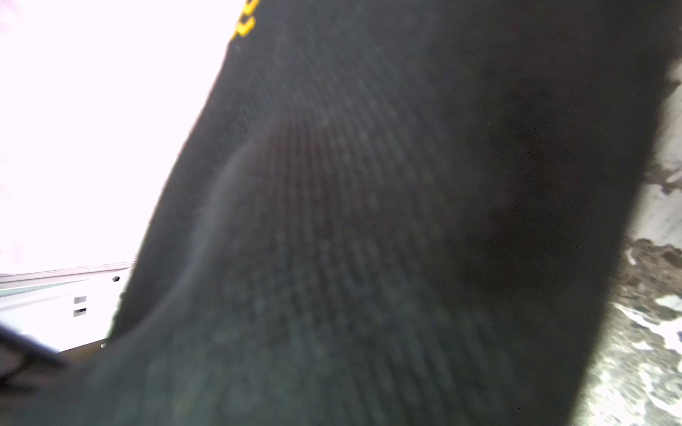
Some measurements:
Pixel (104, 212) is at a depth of 45.8 cm.
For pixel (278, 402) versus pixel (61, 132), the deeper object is pixel (61, 132).
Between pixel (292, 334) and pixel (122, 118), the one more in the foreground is pixel (292, 334).
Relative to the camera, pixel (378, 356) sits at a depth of 4.8 cm.
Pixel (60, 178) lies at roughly 39.6 cm from the camera.
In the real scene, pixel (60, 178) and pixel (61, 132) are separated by 7.6 cm, point to point.
